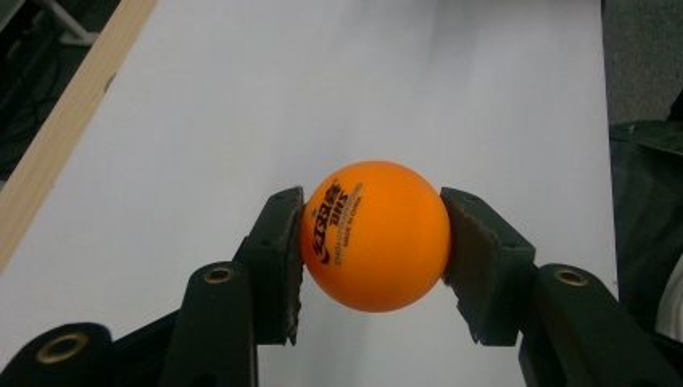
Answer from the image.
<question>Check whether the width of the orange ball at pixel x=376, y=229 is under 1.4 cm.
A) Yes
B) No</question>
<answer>B</answer>
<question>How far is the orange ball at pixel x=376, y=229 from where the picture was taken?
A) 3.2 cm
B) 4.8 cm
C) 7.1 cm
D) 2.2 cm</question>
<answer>C</answer>
